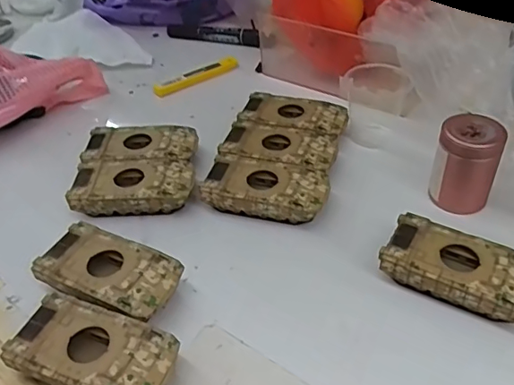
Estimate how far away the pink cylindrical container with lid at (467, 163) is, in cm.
39.2
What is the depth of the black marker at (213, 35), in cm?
64.6
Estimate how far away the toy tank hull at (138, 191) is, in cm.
42.4
